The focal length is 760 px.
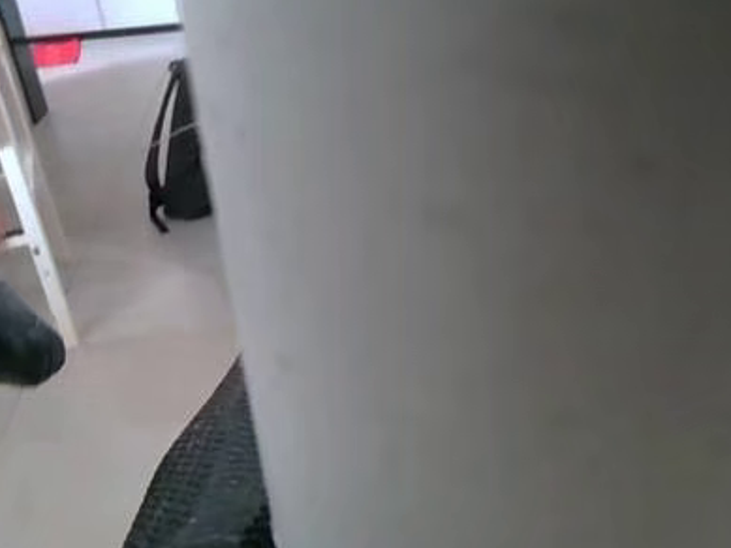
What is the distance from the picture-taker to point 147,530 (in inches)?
2.66

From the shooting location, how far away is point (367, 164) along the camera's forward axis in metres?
0.047

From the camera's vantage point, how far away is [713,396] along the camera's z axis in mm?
50

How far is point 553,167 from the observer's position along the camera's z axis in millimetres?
44

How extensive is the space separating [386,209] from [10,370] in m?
0.172

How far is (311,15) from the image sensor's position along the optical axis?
0.146ft

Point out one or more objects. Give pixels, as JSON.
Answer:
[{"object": "black bag", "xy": [181, 158]}]

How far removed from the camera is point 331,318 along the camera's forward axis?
54 mm

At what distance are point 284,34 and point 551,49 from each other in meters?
0.016

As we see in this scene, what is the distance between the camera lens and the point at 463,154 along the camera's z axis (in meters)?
0.045

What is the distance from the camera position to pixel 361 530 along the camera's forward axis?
62 millimetres

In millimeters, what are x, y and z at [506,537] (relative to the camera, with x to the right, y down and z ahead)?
(11, 20, 59)

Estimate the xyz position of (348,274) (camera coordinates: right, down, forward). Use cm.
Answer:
(-0.1, 0.0, 5.2)
